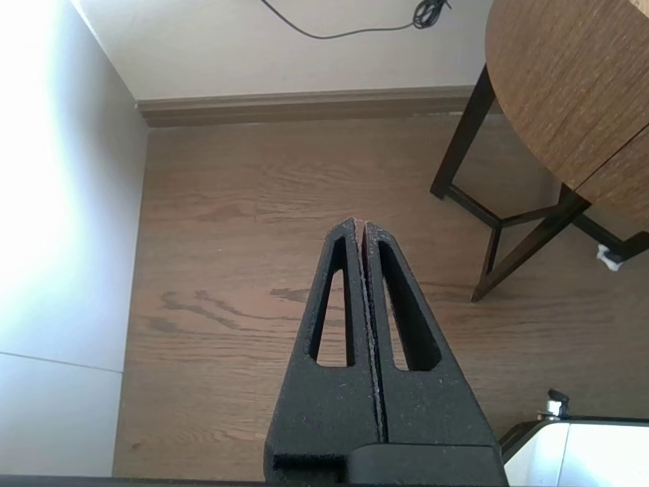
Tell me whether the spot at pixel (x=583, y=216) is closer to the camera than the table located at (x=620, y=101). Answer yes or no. No
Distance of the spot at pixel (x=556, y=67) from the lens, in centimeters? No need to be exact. ~33 centimeters
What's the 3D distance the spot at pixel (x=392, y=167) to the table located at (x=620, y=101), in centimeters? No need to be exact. ~60 centimeters
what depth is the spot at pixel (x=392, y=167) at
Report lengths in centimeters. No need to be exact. ~90 centimeters
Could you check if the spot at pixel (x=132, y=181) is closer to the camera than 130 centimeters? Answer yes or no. Yes
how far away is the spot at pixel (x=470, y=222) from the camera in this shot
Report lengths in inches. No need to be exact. ~33 inches
